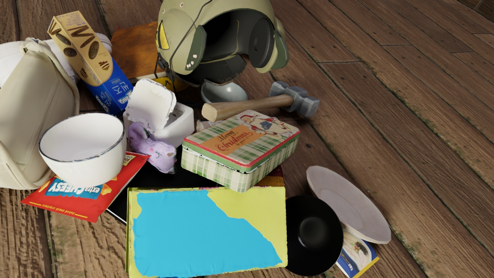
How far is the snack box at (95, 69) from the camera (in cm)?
67.0
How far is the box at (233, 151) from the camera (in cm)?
56.4
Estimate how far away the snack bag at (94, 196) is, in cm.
54.6
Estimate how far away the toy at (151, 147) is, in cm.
59.6
